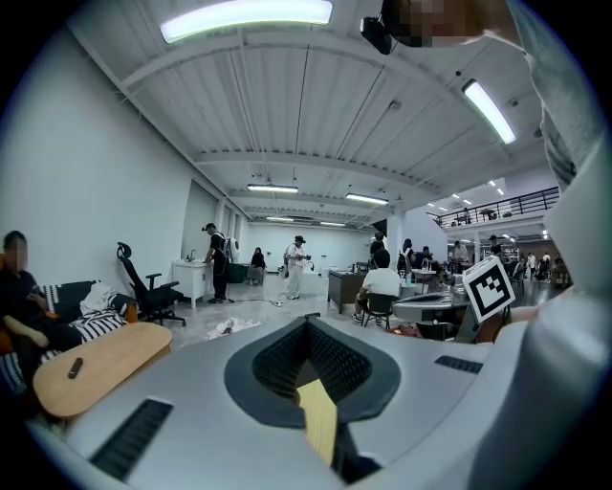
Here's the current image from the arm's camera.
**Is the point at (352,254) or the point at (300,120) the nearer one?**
the point at (300,120)

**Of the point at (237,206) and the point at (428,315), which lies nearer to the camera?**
the point at (428,315)

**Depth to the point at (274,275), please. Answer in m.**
5.64 m

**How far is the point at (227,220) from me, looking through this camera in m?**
4.71 m

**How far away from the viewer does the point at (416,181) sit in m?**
2.67 m

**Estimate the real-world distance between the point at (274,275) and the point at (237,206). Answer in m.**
3.00 m

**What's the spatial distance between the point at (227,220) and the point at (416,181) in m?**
5.70 m

